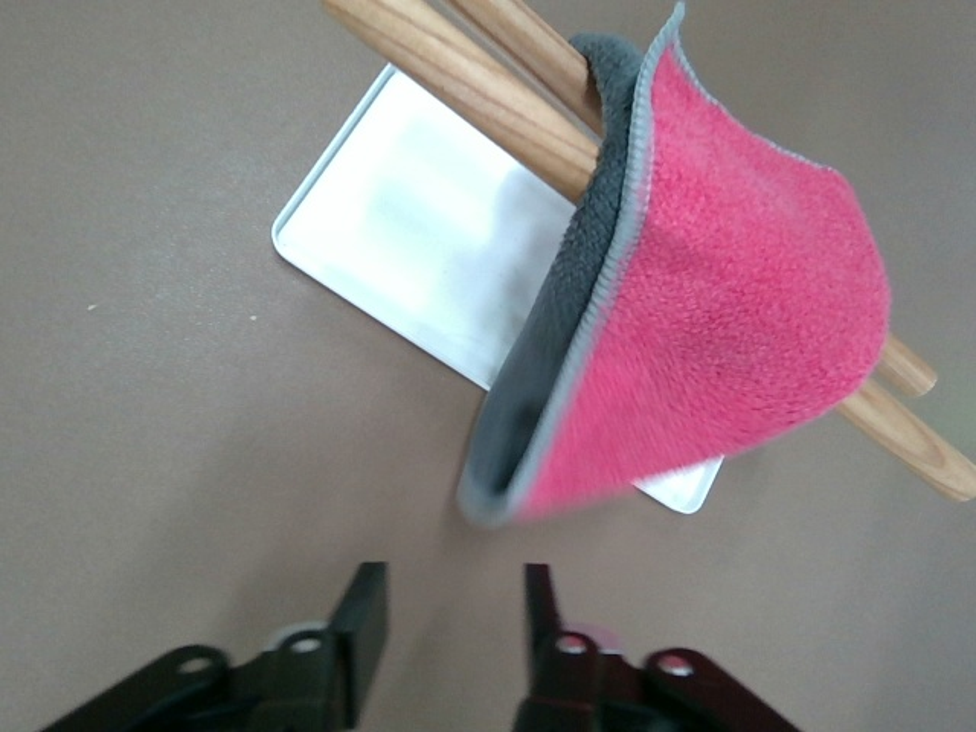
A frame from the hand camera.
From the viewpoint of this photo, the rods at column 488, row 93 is 13.1 cm away.
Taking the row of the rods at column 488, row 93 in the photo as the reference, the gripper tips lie below it.
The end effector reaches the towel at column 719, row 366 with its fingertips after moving 6.9 cm to the right, 6.5 cm up and 0.6 cm back.
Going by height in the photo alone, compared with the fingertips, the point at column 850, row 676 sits lower.
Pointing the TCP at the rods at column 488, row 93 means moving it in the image up.
